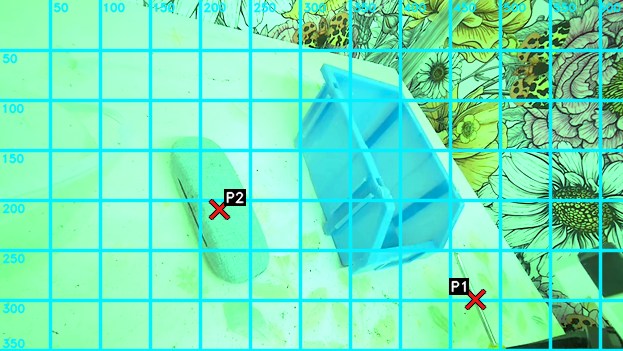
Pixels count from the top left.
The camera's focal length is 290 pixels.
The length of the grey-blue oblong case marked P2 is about 16.1 cm.
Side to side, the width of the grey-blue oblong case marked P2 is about 6.1 cm.
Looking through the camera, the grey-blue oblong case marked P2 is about 28.5 cm away.
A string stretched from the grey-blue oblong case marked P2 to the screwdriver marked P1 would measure 42.9 cm.
